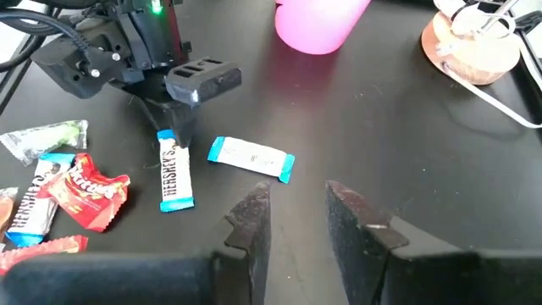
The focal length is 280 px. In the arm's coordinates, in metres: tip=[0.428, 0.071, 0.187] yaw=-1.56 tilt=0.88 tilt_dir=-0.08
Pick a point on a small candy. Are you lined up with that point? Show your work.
Small candy: pixel (234, 152)
Going straight down, the gripper lands at: (259, 261)
Error right in the picture: about -0.032 m
Error up in the picture: about 0.113 m
Picture right, in the arm's axes = (cos(yaw), sin(yaw)) = (cos(-1.56), sin(-1.56)) = (0.011, -1.000)
Picture up, in the arm's axes = (-sin(yaw), cos(yaw)) = (1.000, 0.011)
Move = error right * picture right + error up * picture up = -0.032 * (0.011, -1.000) + 0.113 * (1.000, 0.011) = (0.113, 0.033) m
New position = tip + move = (0.428, 0.071) + (0.113, 0.033) = (0.541, 0.104) m
Distance to move = sqrt(0.113^2 + 0.033^2) = 0.118 m
Lined up (within 0.02 m)? 0.118 >= 0.02, so no
